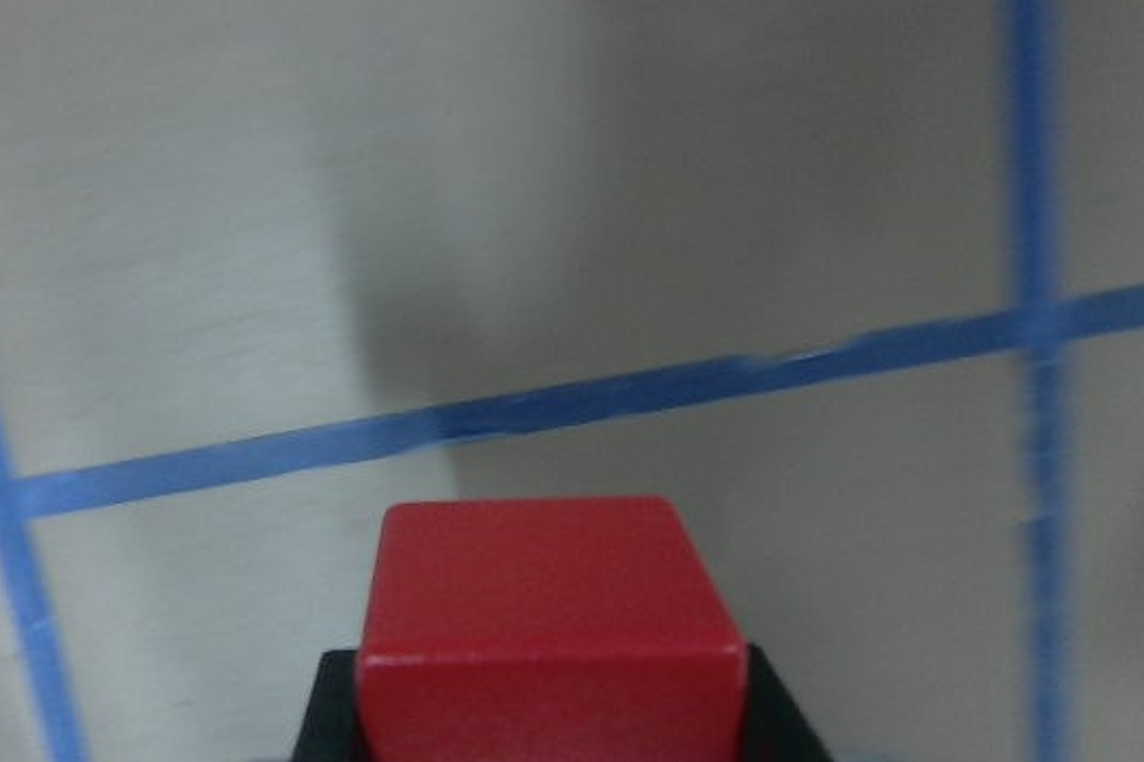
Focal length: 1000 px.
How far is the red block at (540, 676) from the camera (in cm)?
13.5
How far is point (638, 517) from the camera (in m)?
0.172
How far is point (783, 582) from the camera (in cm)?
26.3
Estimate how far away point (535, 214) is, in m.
0.245
